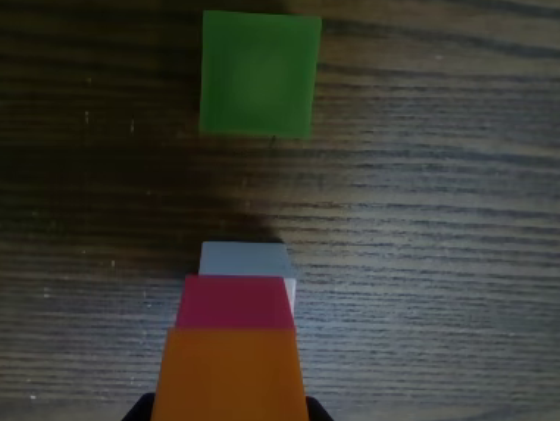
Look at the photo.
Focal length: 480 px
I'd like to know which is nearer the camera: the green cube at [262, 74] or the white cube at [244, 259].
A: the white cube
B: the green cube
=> B: the green cube
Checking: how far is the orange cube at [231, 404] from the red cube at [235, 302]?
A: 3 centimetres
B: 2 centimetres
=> A: 3 centimetres
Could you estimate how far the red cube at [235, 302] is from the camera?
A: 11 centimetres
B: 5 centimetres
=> A: 11 centimetres
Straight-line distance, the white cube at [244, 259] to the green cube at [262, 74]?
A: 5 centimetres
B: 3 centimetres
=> A: 5 centimetres
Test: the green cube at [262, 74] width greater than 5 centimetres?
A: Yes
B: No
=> B: No
